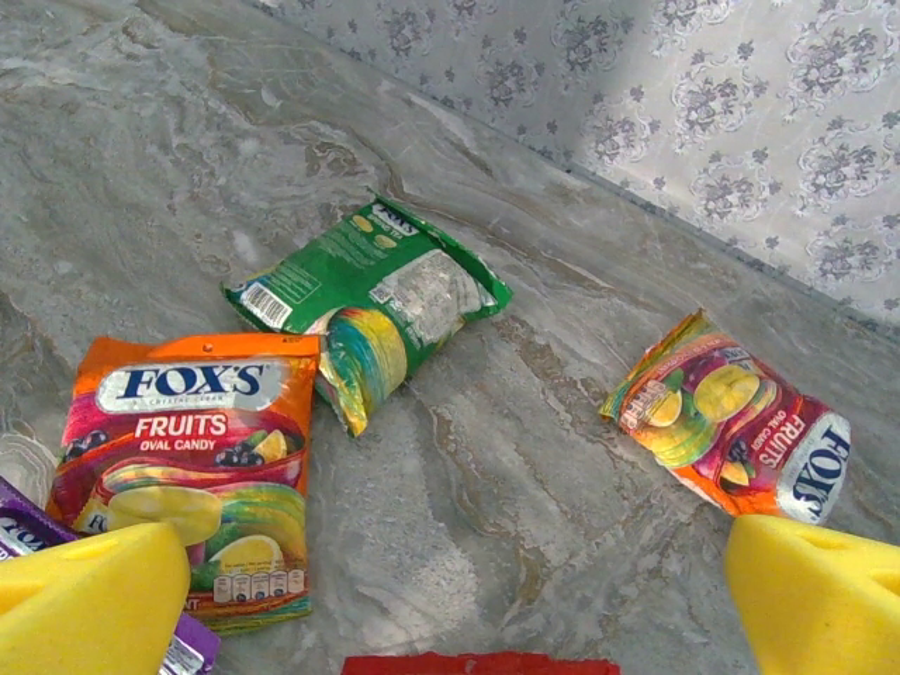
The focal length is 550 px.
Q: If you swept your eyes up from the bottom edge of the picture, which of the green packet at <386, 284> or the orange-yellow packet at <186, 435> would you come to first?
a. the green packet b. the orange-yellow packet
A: b
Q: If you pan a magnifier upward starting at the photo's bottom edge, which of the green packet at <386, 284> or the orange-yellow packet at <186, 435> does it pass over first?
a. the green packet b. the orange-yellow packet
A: b
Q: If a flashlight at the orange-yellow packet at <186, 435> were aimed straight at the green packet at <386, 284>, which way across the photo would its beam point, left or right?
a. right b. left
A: a
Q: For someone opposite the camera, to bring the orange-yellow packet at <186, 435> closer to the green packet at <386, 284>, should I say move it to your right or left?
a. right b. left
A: b
